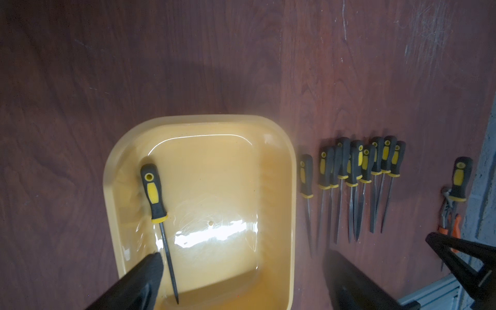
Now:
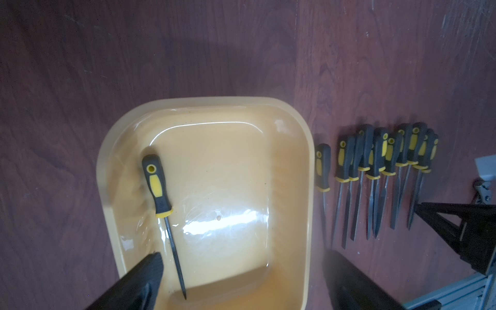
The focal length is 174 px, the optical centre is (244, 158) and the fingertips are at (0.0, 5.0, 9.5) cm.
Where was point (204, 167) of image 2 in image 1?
[198, 176]
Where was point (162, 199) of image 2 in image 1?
[158, 205]
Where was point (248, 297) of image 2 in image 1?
[239, 300]
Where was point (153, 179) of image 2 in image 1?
[150, 186]
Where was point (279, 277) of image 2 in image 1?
[268, 280]
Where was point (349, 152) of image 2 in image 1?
[329, 161]
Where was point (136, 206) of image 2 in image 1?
[134, 212]
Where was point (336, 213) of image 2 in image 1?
[320, 218]
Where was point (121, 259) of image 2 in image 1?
[122, 260]
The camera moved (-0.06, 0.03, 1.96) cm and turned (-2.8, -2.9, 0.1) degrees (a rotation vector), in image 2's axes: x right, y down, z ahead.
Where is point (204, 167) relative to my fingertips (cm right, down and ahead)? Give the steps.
Match in image 1: (198, 176)
Lens distortion: small
Corrected for the turn = (198, 176) rotated by (2.8, 2.9, -0.1) degrees = (207, 167)
Shift in x = 207 − 204 = 3 px, too small to triangulate
Estimated depth ≈ 19.3 cm
Right of the camera = (x − centre x) × depth ÷ focal length = (204 − 244) × 19.3 ÷ 174 = -4.4 cm
Down from the camera = (y − centre y) × depth ÷ focal length = (167 − 158) × 19.3 ÷ 174 = 1.0 cm
Offset = (right, down, depth) − fingertips = (-4.4, 1.0, 19.3) − (0.0, 5.0, 9.5) = (-4.4, -4.0, 9.8) cm
Would the fingertips close on that exact spot? no
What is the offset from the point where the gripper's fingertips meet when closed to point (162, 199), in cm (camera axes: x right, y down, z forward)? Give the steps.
Match in image 1: (158, 205)
Lens distortion: small
Corrected for the turn = (158, 205) rotated by (2.8, 2.9, -0.1) degrees = (170, 195)
Shift in x = 170 − 162 = 8 px, too small to triangulate
Estimated depth ≈ 17.4 cm
Right of the camera ≈ -8.2 cm
Down from the camera ≈ 3.8 cm
Offset = (right, down, depth) − fingertips = (-8.2, 3.8, 17.4) − (0.0, 5.0, 9.5) = (-8.2, -1.2, 7.9) cm
Would the fingertips close on that exact spot? no
